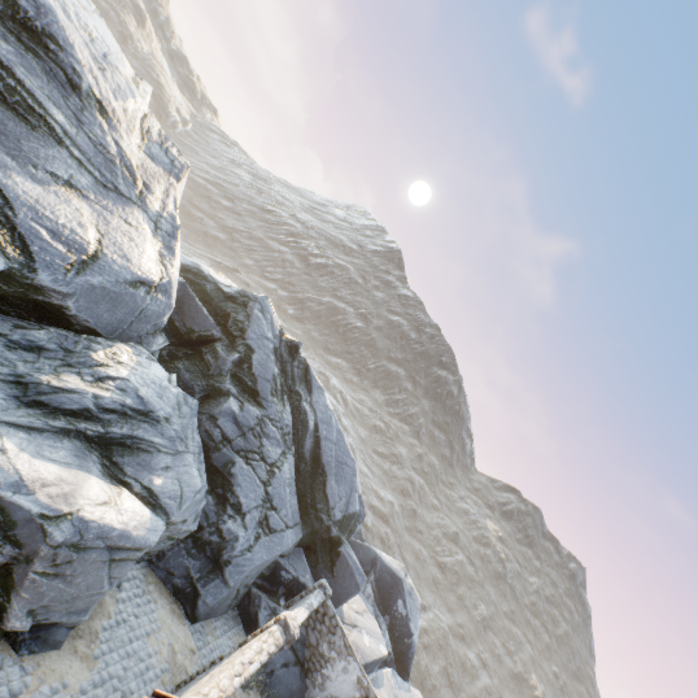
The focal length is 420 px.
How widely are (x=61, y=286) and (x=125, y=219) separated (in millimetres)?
3764

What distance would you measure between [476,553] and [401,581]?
57.4m

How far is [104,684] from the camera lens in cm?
873

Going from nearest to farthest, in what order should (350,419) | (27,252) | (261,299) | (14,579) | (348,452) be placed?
(14,579) < (27,252) < (261,299) < (348,452) < (350,419)

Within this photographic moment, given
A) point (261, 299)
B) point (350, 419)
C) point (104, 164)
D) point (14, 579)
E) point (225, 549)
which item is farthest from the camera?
point (350, 419)

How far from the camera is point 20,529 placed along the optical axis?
7153 millimetres

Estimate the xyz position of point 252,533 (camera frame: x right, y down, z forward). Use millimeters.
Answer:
(-3269, 6318, 14045)

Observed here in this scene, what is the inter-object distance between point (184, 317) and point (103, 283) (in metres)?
6.88

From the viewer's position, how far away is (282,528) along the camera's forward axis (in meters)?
15.3

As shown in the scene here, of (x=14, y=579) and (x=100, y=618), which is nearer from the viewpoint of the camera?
(x=14, y=579)

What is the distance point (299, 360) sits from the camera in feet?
68.6

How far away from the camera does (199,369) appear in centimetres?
1691

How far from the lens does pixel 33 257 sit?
8.86 metres

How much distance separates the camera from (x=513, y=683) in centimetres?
5446

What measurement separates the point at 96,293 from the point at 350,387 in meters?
70.3

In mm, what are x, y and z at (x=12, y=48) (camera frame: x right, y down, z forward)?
(-7559, -6737, 10162)

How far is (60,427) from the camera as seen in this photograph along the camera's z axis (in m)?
8.91

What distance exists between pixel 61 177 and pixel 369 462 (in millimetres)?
54710

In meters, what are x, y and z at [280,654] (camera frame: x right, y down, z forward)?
(-2.47, 11.18, 14.79)

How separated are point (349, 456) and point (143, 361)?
40.8 ft

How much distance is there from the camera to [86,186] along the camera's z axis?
11377mm

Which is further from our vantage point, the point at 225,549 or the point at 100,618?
the point at 225,549

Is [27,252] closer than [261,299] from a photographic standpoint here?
Yes
